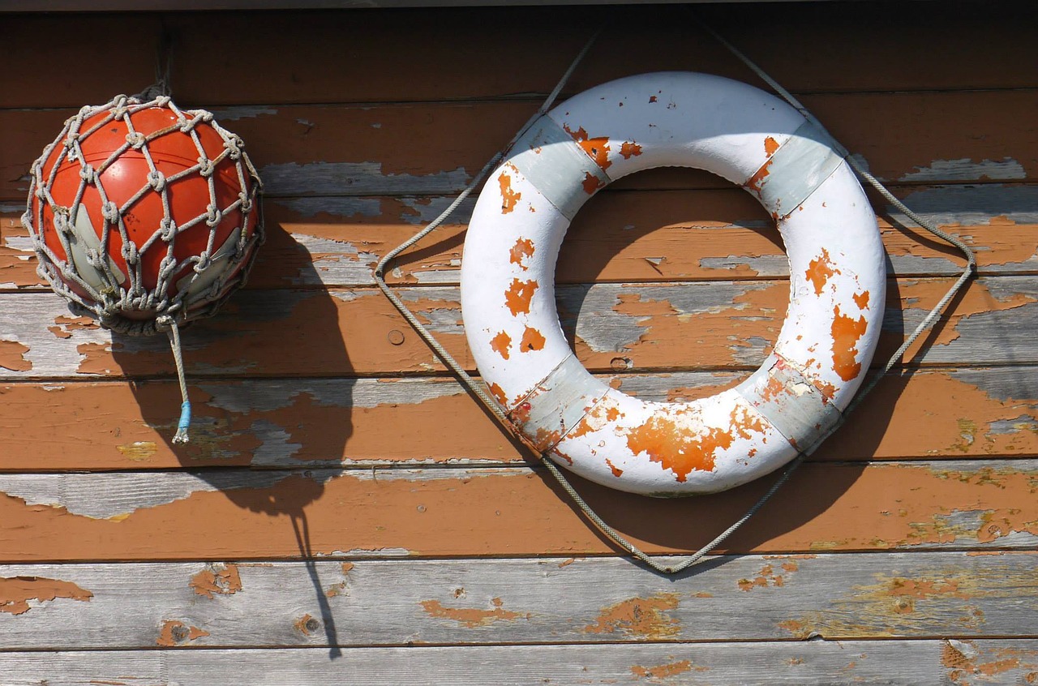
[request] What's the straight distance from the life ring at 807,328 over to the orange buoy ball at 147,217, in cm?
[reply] Approximately 114 cm.
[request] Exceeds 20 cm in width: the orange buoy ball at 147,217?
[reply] Yes.
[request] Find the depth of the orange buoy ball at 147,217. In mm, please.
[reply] It's roughly 1681 mm from the lens.
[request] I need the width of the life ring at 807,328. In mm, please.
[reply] 747 mm or so.
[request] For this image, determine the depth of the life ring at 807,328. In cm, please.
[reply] That's 184 cm.
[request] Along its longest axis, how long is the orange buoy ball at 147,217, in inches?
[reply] around 22 in
